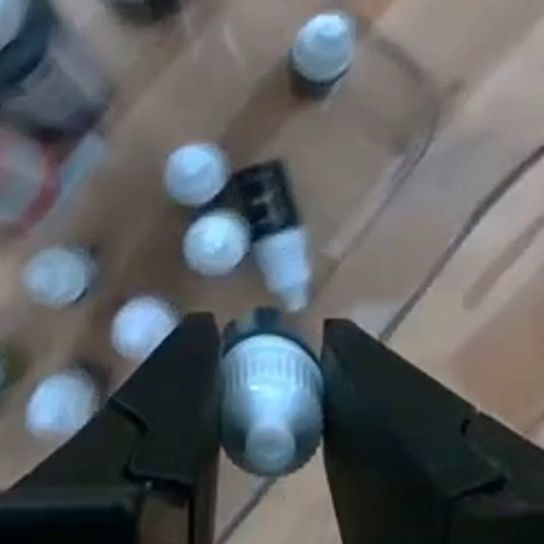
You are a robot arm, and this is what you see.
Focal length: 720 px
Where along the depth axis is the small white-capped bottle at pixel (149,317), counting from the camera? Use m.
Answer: I'd estimate 0.207 m.
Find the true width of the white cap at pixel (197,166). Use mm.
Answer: I'd say 20 mm.
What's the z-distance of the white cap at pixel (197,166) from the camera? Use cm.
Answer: The camera is 22.6 cm from the white cap at pixel (197,166).
